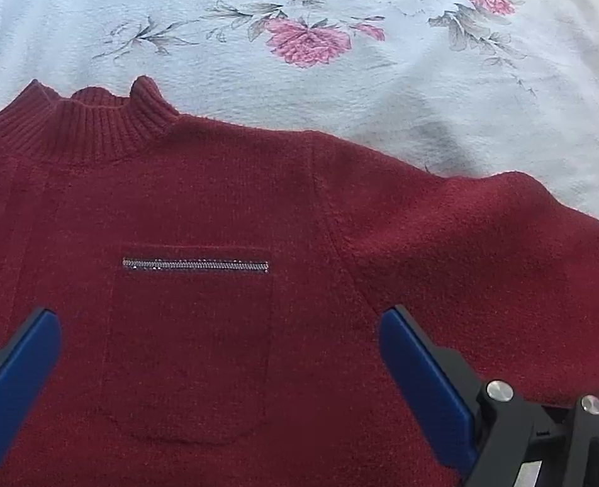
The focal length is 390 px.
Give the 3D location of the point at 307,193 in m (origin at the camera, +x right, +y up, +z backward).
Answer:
(0.005, 0.030, -0.236)

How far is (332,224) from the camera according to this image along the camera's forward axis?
22.9cm

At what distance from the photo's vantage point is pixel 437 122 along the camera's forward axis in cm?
28.0

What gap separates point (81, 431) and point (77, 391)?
0.84 inches

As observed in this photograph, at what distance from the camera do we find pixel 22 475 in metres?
0.128

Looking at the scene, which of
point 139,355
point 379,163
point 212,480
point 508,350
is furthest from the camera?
point 379,163

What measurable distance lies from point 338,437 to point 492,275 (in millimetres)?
130

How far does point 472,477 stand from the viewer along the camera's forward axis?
0.185ft

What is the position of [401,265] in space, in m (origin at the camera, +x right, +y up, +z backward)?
(0.058, -0.013, -0.213)

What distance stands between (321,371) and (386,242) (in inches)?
3.19

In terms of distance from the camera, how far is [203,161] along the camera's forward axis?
0.240 m

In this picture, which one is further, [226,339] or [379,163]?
[379,163]

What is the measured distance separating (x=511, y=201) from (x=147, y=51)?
328 mm

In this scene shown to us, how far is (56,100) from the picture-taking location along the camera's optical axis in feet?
0.837

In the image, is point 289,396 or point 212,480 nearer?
point 212,480

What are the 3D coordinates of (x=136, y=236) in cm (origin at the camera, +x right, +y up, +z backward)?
(-9.4, 0.3, -21.0)

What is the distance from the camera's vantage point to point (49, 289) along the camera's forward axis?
0.182 meters

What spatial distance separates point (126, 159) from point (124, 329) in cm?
11.7

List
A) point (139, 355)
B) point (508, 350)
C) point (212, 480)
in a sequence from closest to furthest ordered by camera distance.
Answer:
point (212, 480)
point (139, 355)
point (508, 350)

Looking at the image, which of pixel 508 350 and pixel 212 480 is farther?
pixel 508 350

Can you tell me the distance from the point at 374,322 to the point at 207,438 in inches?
4.03

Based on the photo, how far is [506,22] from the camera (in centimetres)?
39.3

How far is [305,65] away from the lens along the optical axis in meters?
0.303
